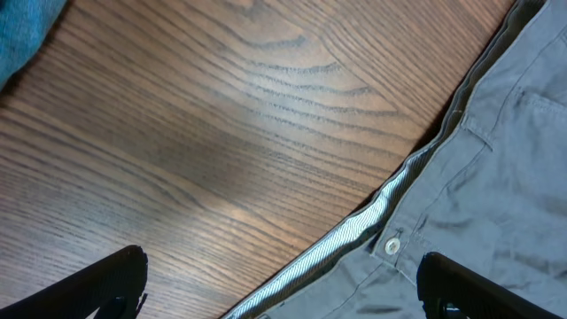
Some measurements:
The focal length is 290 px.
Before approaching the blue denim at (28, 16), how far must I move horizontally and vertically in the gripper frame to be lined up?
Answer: left by 11.6 cm, up by 7.4 cm
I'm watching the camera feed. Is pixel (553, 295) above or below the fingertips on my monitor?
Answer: below
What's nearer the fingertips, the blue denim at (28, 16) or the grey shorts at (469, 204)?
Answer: the blue denim
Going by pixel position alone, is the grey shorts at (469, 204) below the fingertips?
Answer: no
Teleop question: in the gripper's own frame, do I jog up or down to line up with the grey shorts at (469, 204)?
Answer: down
